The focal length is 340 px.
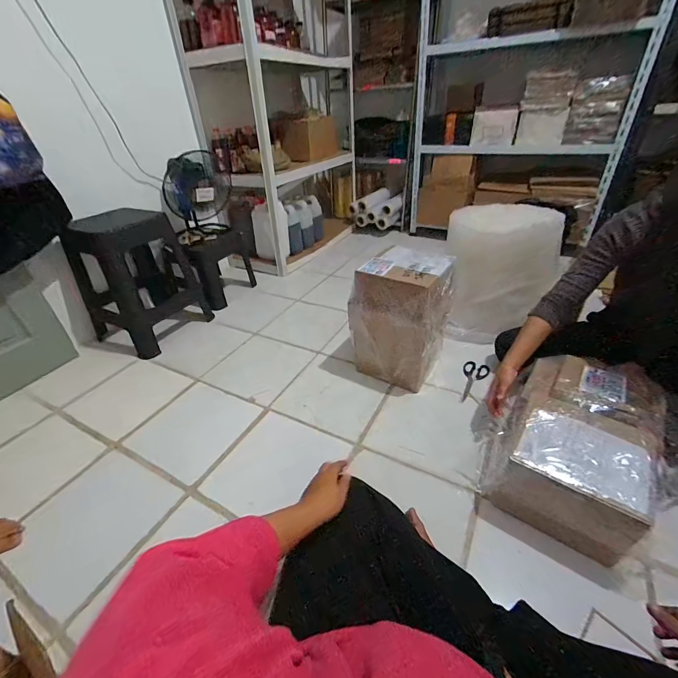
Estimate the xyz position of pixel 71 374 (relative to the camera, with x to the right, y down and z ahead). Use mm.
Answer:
(-1060, 142, 1341)

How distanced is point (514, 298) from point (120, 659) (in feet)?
4.584

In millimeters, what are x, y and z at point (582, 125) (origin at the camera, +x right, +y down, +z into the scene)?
(1311, -1151, 1822)

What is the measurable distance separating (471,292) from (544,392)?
662 millimetres

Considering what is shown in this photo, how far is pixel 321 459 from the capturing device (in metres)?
0.964

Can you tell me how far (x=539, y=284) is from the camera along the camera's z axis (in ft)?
3.957

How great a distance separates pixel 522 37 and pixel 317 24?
3.985 feet

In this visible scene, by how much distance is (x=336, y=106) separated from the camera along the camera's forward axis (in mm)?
2196

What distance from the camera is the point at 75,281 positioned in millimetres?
1289

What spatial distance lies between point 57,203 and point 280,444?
1094 mm

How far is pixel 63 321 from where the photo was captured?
4.262 feet

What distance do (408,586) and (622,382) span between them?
2.096ft

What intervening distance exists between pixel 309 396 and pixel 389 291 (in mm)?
416

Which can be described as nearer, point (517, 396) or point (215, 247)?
point (517, 396)

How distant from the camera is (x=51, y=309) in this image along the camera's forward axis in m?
1.256

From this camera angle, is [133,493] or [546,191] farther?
[546,191]

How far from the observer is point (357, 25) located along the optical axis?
6.704 feet

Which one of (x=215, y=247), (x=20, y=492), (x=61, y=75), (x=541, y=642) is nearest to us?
(x=541, y=642)

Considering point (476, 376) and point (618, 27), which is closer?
point (476, 376)

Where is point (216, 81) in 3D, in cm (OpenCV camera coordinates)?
(-53.3, -112.4, 147.4)

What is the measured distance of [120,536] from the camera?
85.8 centimetres

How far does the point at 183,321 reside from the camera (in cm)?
152.3

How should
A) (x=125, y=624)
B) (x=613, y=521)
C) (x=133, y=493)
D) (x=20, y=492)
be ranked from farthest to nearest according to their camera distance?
1. (x=20, y=492)
2. (x=133, y=493)
3. (x=613, y=521)
4. (x=125, y=624)
